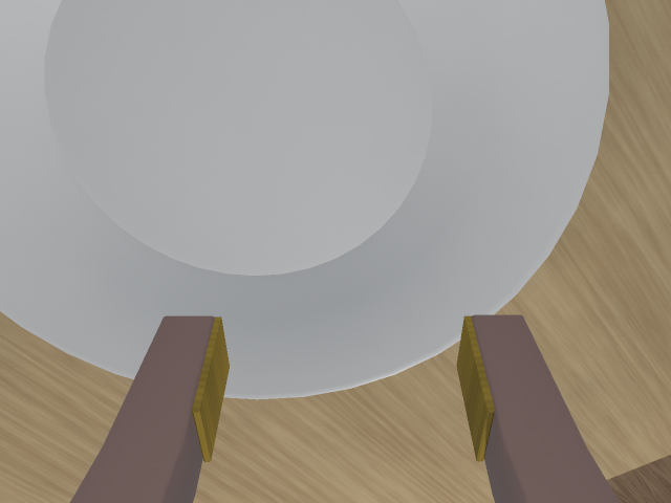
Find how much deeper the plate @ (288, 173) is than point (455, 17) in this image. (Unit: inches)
around 1.2 inches

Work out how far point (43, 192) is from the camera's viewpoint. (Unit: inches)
around 7.2 inches

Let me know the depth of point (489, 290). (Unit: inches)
around 7.4 inches

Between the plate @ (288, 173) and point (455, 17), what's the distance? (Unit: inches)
around 2.6 inches

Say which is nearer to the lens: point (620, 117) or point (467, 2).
point (467, 2)

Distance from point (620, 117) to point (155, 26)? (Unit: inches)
around 5.3 inches

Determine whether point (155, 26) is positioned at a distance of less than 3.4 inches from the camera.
no

